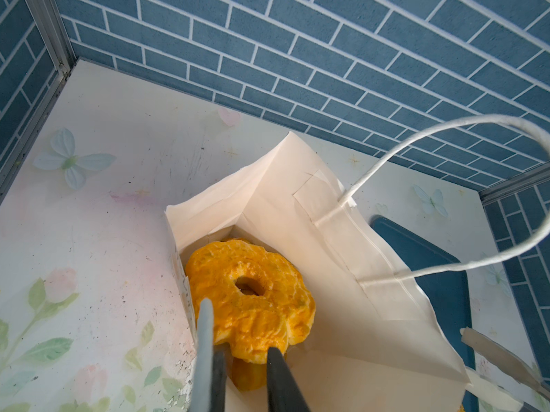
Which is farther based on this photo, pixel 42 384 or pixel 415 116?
pixel 415 116

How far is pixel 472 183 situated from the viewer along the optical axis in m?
0.814

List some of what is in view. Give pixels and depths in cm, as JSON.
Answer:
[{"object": "paper bag", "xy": [317, 249], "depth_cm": 22.5}]

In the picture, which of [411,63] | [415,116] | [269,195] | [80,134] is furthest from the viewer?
[415,116]

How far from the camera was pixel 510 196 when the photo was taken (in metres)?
0.801

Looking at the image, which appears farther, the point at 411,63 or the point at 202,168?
the point at 411,63

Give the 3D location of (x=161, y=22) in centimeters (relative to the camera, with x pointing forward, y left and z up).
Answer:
(42.8, 21.1, 31.5)

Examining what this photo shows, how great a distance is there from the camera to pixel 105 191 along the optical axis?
363mm

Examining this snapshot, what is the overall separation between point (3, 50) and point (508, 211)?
1.245 m

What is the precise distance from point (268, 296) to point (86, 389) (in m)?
0.276

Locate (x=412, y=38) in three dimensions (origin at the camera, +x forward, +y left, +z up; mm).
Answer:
(460, -233, 269)

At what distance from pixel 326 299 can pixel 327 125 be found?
475 mm

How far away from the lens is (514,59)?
493 millimetres

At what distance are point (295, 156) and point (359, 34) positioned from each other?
1.256 ft

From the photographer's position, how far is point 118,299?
30.7 cm

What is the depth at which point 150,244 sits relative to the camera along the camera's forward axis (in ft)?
1.168

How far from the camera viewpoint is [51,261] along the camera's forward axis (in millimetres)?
293

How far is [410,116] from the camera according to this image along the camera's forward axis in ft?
1.967
